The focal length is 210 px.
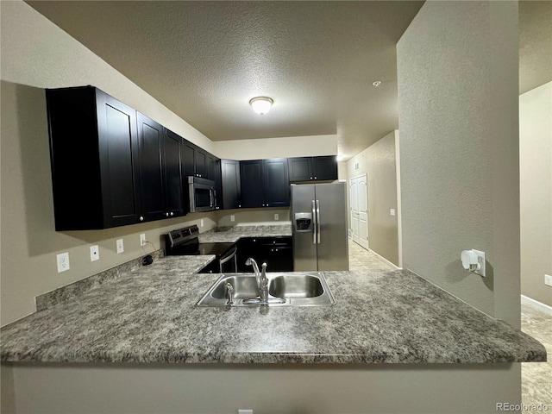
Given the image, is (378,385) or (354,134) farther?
(354,134)

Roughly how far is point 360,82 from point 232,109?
60.2 inches

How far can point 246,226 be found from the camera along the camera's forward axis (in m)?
4.09

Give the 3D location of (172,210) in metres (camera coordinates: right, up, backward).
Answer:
(-0.99, -0.04, -1.98)

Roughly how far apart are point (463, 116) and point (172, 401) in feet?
6.09

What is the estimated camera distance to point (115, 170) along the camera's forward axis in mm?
1313

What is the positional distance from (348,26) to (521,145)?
9.28ft

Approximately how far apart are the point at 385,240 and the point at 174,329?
458cm

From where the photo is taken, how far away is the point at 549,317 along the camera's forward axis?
2.30m

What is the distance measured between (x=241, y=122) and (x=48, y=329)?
9.40ft

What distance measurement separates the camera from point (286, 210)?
13.5 feet

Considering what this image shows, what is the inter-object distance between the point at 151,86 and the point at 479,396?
3110 mm

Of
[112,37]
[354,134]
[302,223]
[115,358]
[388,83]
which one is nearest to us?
[115,358]

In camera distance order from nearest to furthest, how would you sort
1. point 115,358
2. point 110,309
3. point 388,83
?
point 115,358, point 110,309, point 388,83

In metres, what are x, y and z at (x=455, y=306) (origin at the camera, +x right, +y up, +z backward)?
(0.88, -0.49, -1.01)

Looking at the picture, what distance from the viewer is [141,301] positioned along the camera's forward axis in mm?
1200

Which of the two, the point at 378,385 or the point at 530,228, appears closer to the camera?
the point at 378,385

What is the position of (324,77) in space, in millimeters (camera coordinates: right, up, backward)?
(474, 1264, -2018)

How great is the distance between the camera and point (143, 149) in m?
1.60

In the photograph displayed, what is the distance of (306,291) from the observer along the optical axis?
5.23ft

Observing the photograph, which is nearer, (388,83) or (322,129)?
(388,83)

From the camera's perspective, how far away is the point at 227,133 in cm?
358

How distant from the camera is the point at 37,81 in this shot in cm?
119
